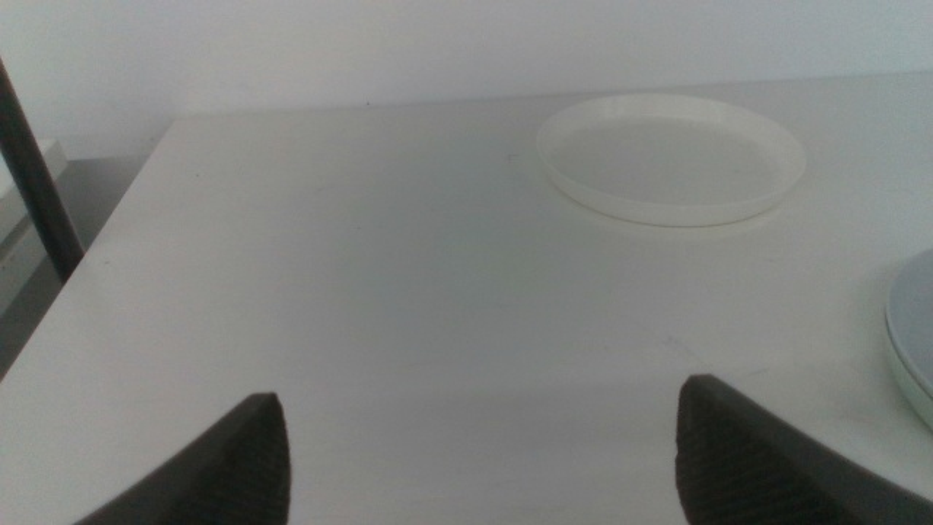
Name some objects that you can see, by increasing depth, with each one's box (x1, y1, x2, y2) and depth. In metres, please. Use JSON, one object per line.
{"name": "white round tray", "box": [886, 249, 933, 429], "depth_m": 0.358}
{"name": "black pole", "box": [0, 60, 83, 281], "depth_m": 0.377}
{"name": "white round tray", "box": [536, 95, 805, 226], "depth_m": 0.511}

